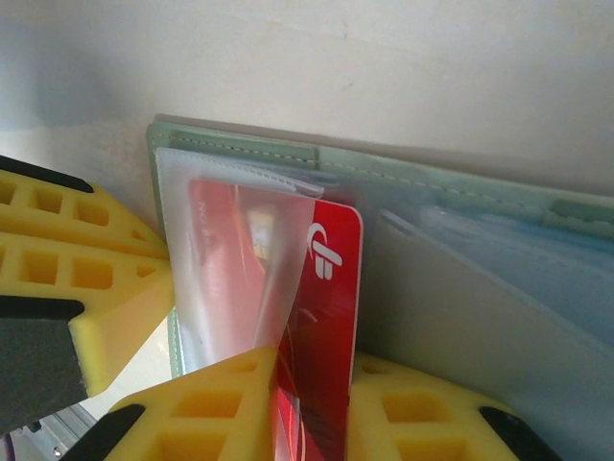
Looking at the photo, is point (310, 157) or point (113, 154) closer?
point (310, 157)

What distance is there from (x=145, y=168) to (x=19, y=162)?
0.115 ft

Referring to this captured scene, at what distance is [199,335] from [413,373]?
0.073 meters

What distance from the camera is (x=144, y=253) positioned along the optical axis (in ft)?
0.377

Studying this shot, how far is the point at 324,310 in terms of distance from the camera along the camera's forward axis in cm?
7.8

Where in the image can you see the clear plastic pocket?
[220,250]

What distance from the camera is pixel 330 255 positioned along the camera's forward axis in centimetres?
7.4

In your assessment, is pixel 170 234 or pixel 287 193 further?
pixel 170 234

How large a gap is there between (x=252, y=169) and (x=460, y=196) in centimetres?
4.7

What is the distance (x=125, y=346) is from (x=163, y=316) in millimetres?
17

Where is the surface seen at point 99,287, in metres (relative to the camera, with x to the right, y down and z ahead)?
(-0.055, 0.015, 0.101)

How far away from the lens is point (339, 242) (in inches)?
2.84

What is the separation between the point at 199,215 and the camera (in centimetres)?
10.5

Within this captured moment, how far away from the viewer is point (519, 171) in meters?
0.062

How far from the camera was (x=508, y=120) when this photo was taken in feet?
0.198

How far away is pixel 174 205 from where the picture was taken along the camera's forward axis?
0.109 m

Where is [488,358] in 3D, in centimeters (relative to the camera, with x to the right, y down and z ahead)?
(3.6, 2.5, 7.3)

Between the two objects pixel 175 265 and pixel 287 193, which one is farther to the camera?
pixel 175 265
